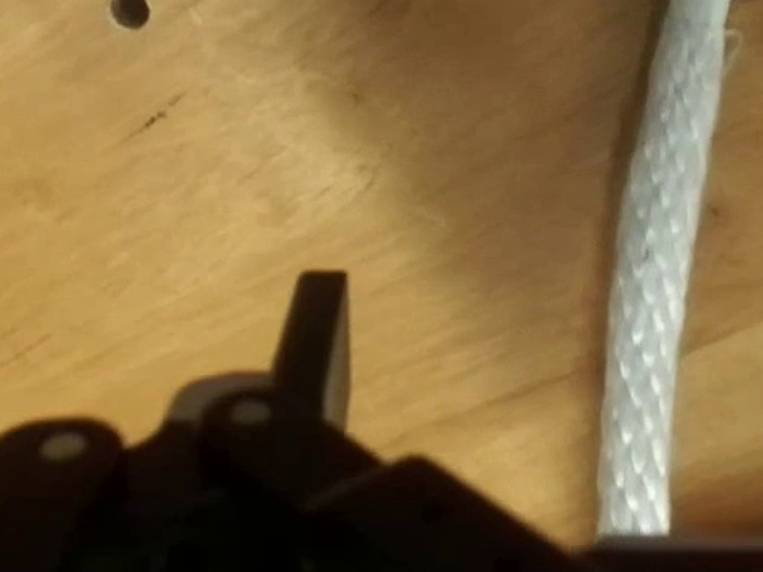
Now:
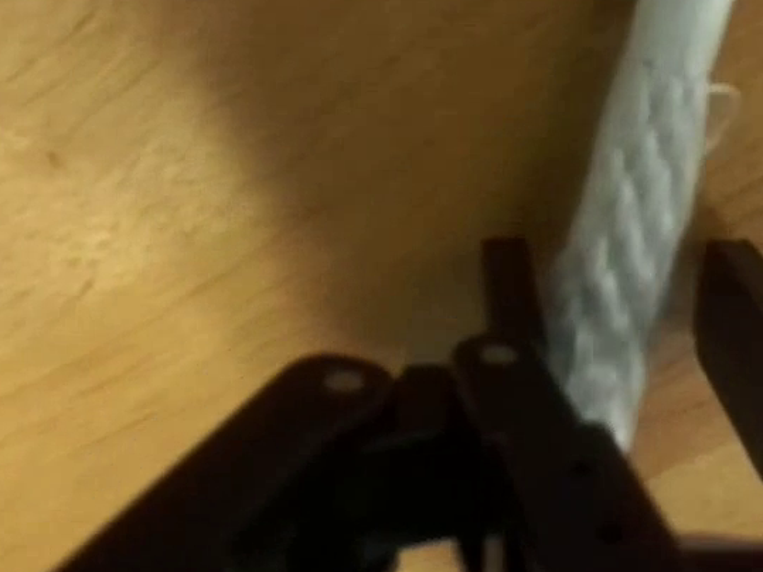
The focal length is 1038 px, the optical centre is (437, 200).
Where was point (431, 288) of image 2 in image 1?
[607, 187]
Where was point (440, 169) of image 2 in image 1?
[619, 105]
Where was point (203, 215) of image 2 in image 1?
[453, 136]
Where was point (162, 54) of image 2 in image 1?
[435, 25]
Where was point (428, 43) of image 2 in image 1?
[617, 19]
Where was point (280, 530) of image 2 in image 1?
on the gripper
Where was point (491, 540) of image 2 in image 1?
on the gripper
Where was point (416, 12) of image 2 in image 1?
out of view
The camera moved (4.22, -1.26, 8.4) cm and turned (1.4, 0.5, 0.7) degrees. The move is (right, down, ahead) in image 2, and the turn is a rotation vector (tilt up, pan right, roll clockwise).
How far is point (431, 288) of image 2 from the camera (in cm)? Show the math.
Same point in image 1: (607, 187)
Lens distortion: small
Without the rotation = (607, 187) rotated by (-1.4, -0.5, -0.7) degrees = (598, 210)
Parallax in x = 598 - 431 = 167 px
Pixels from centre = 598 - 437 = 161 px
Depth = (focal length × move right - pixels from centre × move ahead) / parallax = (1038 × 4.22 - 161 × 8.4) / 167 = (4380.36 - 1352.4) / 167 = 3027.96 / 167 = 18.1 cm
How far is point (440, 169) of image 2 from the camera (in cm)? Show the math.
Same point in image 1: (619, 105)
Lens distortion: small
Without the rotation = (619, 105) rotated by (-1.4, -0.5, -0.7) degrees = (608, 128)
Parallax in x = 608 - 440 = 168 px
Pixels from centre = 608 - 437 = 171 px
Depth = (focal length × move right - pixels from centre × move ahead) / parallax = (1038 × 4.22 - 171 × 8.4) / 168 = (4380.36 - 1436.4) / 168 = 2943.96 / 168 = 17.5 cm
